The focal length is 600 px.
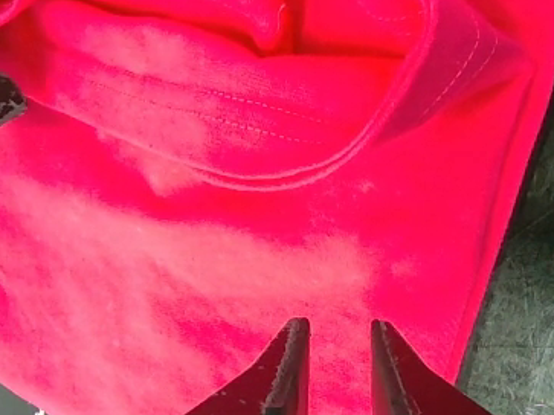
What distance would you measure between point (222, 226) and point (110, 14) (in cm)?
7.5

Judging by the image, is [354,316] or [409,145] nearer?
[409,145]

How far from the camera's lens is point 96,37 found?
0.657 ft

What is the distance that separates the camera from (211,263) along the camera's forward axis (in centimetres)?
20.7

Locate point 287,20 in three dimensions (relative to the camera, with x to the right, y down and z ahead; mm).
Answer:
(3, -50, 166)

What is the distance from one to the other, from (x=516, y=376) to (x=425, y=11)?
11.4 centimetres

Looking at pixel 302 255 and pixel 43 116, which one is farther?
pixel 43 116

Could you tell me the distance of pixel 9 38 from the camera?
0.218 meters

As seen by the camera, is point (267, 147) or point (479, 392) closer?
point (267, 147)

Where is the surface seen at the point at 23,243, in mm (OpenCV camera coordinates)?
(-103, 15, 256)

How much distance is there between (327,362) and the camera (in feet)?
0.629

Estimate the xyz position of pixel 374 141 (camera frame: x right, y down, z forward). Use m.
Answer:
(0.022, -0.015, 0.132)

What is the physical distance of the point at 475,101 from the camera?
15.4 cm

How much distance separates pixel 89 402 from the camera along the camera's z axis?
243 millimetres

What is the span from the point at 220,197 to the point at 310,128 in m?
0.052

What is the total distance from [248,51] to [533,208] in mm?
91

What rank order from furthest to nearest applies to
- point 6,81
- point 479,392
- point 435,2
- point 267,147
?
point 6,81
point 479,392
point 267,147
point 435,2

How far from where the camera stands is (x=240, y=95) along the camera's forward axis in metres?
0.167

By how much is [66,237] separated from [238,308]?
3.16 inches

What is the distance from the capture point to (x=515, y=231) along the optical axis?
16.6 cm

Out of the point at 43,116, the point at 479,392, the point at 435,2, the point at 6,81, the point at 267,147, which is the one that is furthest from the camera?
the point at 43,116

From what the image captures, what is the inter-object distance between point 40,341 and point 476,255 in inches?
7.28

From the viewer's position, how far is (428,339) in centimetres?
17.3
